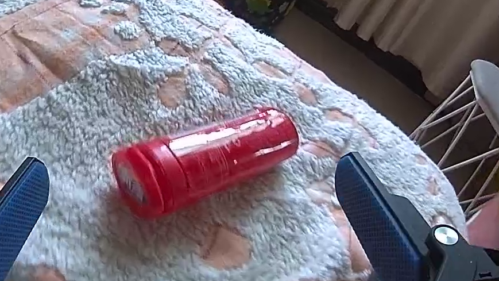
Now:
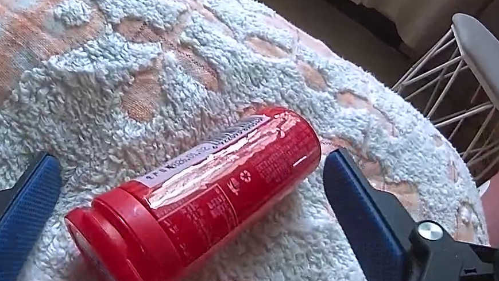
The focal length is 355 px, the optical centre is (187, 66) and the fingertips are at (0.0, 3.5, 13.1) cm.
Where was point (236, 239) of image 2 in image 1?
[229, 196]
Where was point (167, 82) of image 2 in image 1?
[190, 84]
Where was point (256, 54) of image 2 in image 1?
[261, 73]
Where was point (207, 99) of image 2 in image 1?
[218, 99]
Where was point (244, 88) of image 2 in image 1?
[248, 96]
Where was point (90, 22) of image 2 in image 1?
[139, 37]
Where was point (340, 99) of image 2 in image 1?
[328, 114]
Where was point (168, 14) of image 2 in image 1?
[196, 38]
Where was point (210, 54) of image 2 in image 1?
[224, 69]
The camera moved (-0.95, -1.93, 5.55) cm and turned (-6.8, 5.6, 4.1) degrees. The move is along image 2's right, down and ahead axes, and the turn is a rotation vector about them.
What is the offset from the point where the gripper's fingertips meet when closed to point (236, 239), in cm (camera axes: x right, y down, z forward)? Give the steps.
In image 1: (229, 196)
Lens distortion: too large to triangulate
Depth by eye ≈ 11.2 cm
Right of the camera ≈ 1.7 cm
Down from the camera ≈ 6.1 cm
Offset = (right, down, depth) − fingertips = (1.7, 6.1, 11.2) − (0.0, 3.5, 13.1) = (1.7, 2.6, -1.9) cm
Would closing now pinch that exact spot? no
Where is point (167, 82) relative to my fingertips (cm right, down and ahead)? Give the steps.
In image 1: (190, 84)
Lens distortion: small
With the camera's turn undone = (190, 84) rotated by (6.8, -5.6, -4.1) degrees = (155, 43)
Disparity in y = 43 − 82 = -39 px
Pixels from centre = 43 − 66 = -23 px
Depth = (focal length × move down − pixels from centre × move ahead) / disparity = (355 × (-1.93) − (-23) × 5.55) / (-39) = (-685.15 − (-127.65)) / (-39) = -557.5 / (-39) = 14.3 cm
Right of the camera = (x − centre x) × depth / focal length = (167 − 187) × 14.3 / 355 = -0.8 cm
Down from the camera = (y − centre y) × depth / focal length = (82 − 66) × 14.3 / 355 = 0.6 cm
Offset = (right, down, depth) − fingertips = (-0.8, 0.6, 14.3) − (0.0, 3.5, 13.1) = (-0.8, -2.9, 1.2) cm
Would closing now pinch that exact spot? no
